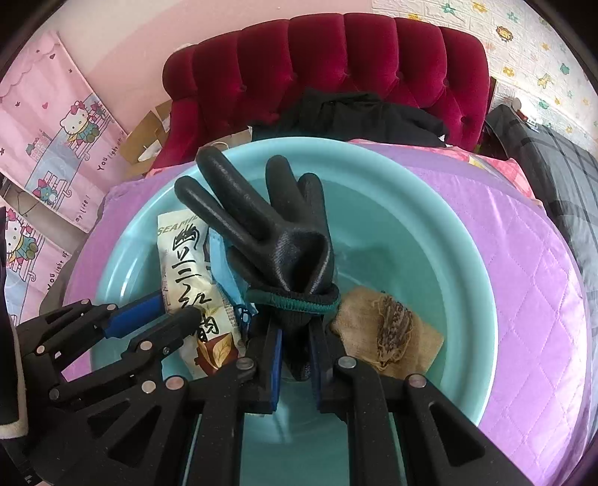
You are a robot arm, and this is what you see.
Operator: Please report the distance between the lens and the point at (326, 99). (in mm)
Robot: 492 millimetres from the camera.
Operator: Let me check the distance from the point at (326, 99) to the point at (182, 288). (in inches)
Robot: It comes to 23 inches.
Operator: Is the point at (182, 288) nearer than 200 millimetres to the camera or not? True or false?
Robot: true
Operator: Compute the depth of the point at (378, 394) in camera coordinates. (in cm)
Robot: 6 centimetres or so.
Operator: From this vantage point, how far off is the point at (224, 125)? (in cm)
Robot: That's 76 centimetres.
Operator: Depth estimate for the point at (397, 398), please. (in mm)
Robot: I'd say 63 millimetres.
